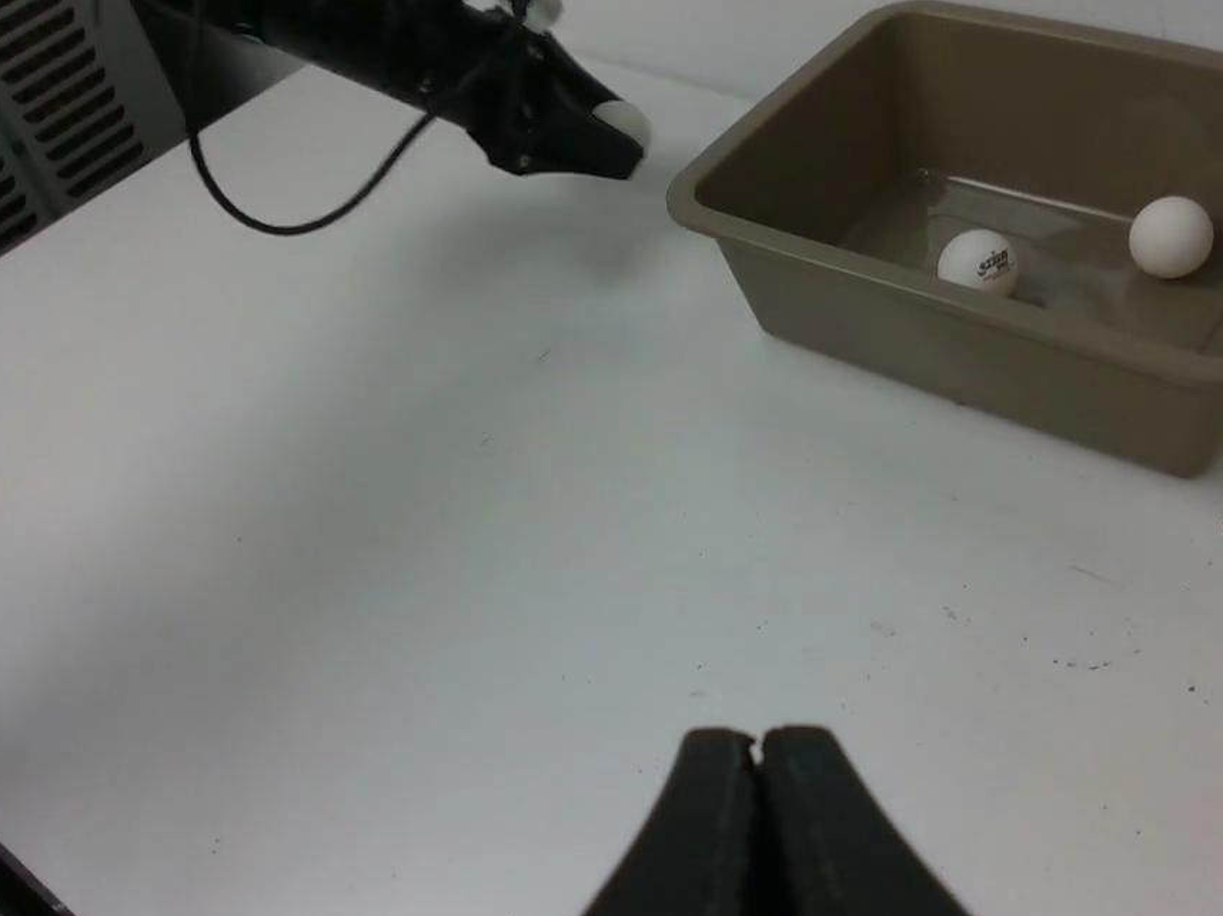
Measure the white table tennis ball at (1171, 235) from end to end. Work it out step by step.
Actual size ≈ 4.0 cm
Edges: (1171, 197), (1171, 278)
Size in the image = 278 - 197 = 81 px
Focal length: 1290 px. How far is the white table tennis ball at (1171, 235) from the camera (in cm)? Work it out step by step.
Distance from the camera = focal length * actual size / size in the image = 1290 * 4.0 / 81 = 63.7 cm
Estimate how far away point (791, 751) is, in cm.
11.0
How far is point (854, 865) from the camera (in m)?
0.090
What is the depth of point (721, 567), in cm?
58.5
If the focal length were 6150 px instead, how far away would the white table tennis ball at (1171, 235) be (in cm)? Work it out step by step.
Distance from the camera = focal length * actual size / size in the image = 6150 * 4.0 / 81 = 303.7 cm
